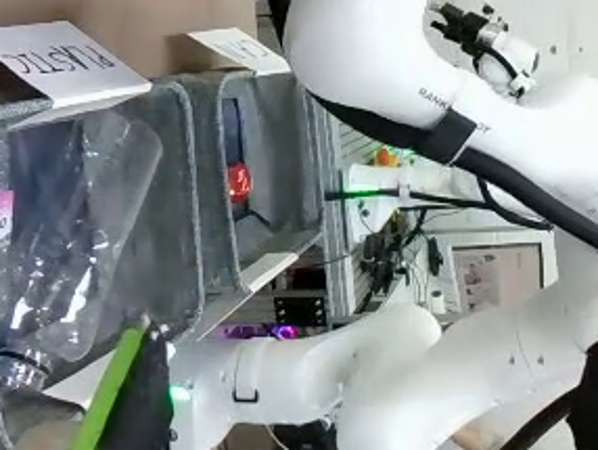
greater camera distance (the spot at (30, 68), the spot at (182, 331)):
The spot at (182, 331).
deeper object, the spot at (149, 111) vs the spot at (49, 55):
The spot at (149, 111).
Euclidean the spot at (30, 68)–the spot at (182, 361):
57 cm.
